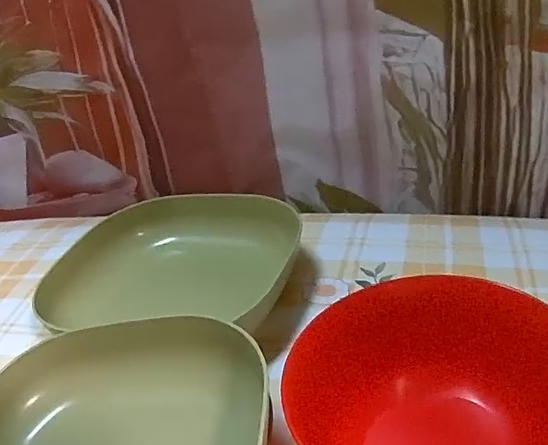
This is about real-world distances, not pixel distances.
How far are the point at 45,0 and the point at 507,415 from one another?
1.580 ft

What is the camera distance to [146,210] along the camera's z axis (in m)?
0.398

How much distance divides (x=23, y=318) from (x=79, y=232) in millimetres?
119

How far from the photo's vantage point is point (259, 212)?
375mm

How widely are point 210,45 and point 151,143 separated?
118mm

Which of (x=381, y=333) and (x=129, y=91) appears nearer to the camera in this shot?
(x=381, y=333)

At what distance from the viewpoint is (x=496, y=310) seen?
223 millimetres

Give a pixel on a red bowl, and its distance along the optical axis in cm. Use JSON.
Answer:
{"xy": [444, 395], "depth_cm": 23.1}

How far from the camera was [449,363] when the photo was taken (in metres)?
0.234

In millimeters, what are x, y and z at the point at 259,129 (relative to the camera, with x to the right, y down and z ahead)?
(-12, -82, 487)

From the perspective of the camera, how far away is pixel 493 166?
17.30 inches

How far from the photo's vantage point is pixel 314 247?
37.3cm

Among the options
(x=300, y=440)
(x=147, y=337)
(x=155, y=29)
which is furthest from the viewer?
(x=155, y=29)

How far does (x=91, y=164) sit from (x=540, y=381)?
0.469 meters

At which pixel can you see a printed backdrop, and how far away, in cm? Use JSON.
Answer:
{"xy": [194, 24], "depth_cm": 44.8}

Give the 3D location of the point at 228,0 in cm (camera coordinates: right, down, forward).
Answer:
(-3.4, -18.1, 43.0)

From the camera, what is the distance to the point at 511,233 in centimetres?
36.3

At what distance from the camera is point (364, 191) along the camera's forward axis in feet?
1.610

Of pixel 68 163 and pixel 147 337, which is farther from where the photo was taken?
pixel 68 163
